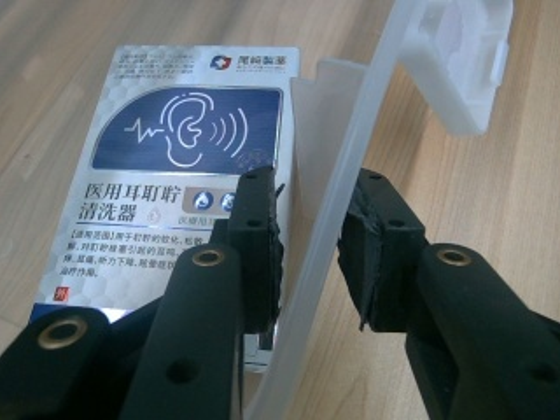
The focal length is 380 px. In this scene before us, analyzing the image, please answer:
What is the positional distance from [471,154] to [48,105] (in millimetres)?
231

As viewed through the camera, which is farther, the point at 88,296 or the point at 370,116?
the point at 88,296

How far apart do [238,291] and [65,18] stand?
25.8 centimetres

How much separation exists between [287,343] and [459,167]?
14.7 cm

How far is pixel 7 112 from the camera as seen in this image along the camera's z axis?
0.217 metres

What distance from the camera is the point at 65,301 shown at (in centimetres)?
13.3

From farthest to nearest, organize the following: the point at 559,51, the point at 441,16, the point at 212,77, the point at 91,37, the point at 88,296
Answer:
the point at 91,37 > the point at 559,51 > the point at 212,77 > the point at 88,296 > the point at 441,16

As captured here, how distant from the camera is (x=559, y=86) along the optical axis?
0.196 meters

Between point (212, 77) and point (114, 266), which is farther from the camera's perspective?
point (212, 77)

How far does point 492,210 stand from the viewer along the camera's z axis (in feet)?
0.567

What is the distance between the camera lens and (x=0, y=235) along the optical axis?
0.188 m

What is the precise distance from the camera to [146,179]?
149 millimetres

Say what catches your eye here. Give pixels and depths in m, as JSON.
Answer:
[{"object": "ear-cleaner packet", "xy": [177, 175], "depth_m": 0.149}]

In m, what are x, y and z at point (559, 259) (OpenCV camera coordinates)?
(0.121, 0.022, 0.162)

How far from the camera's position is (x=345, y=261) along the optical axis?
9.6 centimetres

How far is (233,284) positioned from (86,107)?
0.190 m

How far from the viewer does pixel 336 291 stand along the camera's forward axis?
6.47 inches

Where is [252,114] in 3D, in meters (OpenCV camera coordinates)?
(-0.011, -0.040, 0.158)
